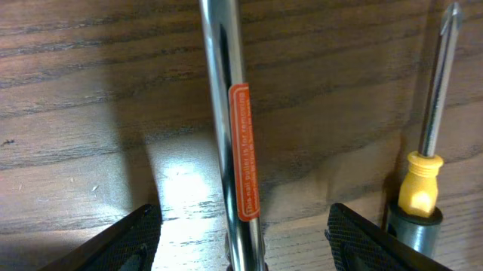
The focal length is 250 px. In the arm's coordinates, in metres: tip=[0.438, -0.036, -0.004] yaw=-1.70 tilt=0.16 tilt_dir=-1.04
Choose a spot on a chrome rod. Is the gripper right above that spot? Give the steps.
Chrome rod: pixel (220, 17)
Going straight down, the gripper lands at: (236, 213)
Offset right in the image ≈ -0.006 m
Offset up in the image ≈ 0.071 m
Image right, in the arm's axes = (cos(yaw), sin(yaw)) = (cos(-1.70), sin(-1.70)) = (-0.129, -0.992)
Image up, in the arm's axes = (-sin(yaw), cos(yaw)) = (0.992, -0.129)
Move = offset right * image right + offset up * image up = -0.006 * (-0.129, -0.992) + 0.071 * (0.992, -0.129) = (0.071, -0.003) m
New position = tip + move = (0.438, -0.036) + (0.071, -0.003) = (0.509, -0.039) m
Length of the move = sqrt(0.071^2 + (-0.003)^2) = 0.071 m
Lined up (within 0.02 m)? 0.071 >= 0.02, so no
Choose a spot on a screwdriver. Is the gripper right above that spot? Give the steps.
Screwdriver: pixel (415, 215)
Going straight down, the gripper lands at: (236, 213)
Offset right in the image ≈ 0.068 m
Offset up in the image ≈ 0.004 m
Image right, in the arm's axes = (cos(yaw), sin(yaw)) = (cos(-1.70), sin(-1.70)) = (-0.129, -0.992)
Image up, in the arm's axes = (-sin(yaw), cos(yaw)) = (0.992, -0.129)
Move = offset right * image right + offset up * image up = 0.068 * (-0.129, -0.992) + 0.004 * (0.992, -0.129) = (-0.005, -0.068) m
New position = tip + move = (0.438, -0.036) + (-0.005, -0.068) = (0.433, -0.104) m
Length of the move = sqrt((-0.005)^2 + (-0.068)^2) = 0.068 m
Lined up (within 0.02 m)? 0.068 >= 0.02, so no
